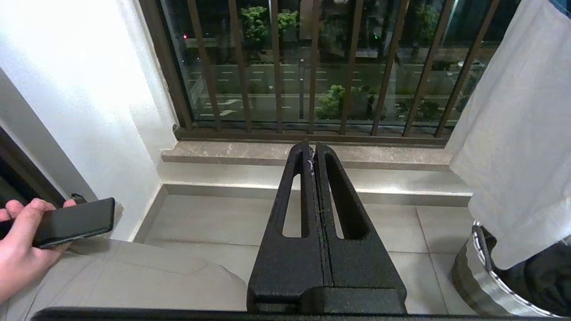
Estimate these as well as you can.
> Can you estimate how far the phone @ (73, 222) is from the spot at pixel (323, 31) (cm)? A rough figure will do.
85 cm
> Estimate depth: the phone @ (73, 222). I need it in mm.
373 mm
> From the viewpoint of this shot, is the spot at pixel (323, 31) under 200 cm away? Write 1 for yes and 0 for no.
1
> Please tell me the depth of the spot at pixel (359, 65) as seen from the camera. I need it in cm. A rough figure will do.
101 cm
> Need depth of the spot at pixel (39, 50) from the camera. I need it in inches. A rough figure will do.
29 in
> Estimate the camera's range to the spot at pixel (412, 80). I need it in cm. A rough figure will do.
103 cm
